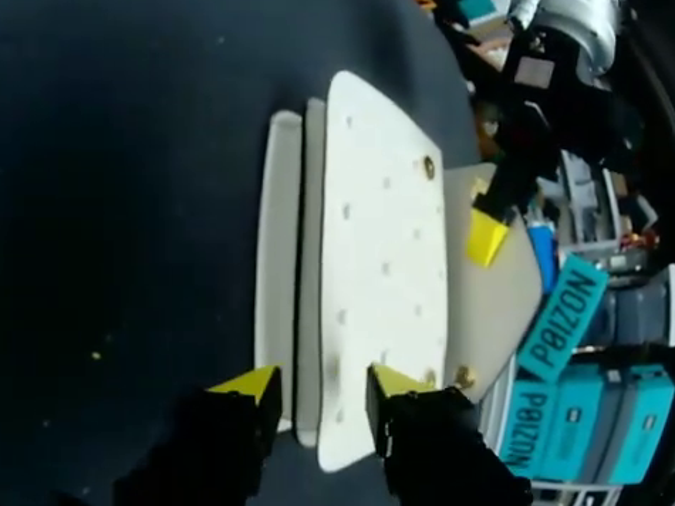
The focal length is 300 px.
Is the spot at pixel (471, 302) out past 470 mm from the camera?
nope
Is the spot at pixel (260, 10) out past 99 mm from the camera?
yep
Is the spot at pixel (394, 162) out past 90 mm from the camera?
yep
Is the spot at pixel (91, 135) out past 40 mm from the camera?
yep
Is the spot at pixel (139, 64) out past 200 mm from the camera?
nope
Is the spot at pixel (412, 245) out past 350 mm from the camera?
nope
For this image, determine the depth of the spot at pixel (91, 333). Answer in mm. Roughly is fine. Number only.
95
